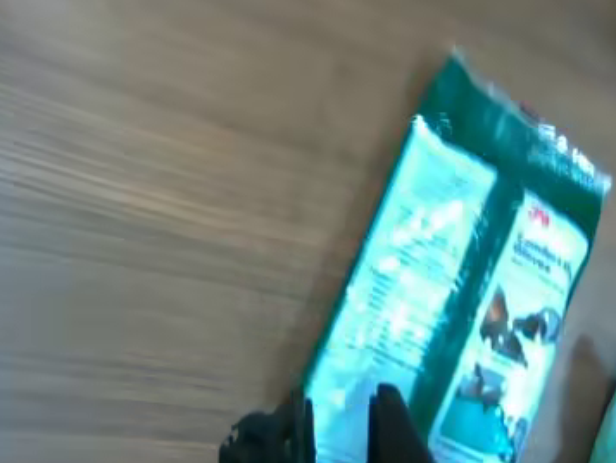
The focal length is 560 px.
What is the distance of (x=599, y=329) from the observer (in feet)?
1.060

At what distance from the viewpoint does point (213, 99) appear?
0.249 m

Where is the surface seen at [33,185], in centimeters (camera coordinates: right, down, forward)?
(-10.5, -1.8, 22.2)

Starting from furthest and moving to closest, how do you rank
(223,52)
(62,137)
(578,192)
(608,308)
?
(608,308) → (578,192) → (223,52) → (62,137)

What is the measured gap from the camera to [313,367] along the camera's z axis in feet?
0.823

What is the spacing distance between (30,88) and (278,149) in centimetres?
10.2

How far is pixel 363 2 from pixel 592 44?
0.160 meters

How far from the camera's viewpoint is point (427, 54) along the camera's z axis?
0.290 metres

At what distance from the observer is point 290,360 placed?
0.836 feet

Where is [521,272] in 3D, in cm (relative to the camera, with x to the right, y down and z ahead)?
(11.0, 2.1, 28.1)

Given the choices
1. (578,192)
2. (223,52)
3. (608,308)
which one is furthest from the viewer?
(608,308)

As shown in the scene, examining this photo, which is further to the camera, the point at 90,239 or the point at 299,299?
the point at 299,299

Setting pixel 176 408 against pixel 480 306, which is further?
pixel 480 306

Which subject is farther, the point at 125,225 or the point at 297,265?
the point at 297,265

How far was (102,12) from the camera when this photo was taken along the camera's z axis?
9.23 inches

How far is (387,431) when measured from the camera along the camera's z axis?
8.1 centimetres

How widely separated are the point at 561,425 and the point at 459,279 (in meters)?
0.117

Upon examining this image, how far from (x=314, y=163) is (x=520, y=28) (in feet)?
0.510

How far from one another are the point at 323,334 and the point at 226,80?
0.122 meters

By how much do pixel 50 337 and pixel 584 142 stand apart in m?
0.301

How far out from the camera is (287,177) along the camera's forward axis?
0.849 feet

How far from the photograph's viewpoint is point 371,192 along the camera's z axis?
27.4 cm

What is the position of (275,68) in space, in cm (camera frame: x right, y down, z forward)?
(-1.5, -7.6, 26.0)
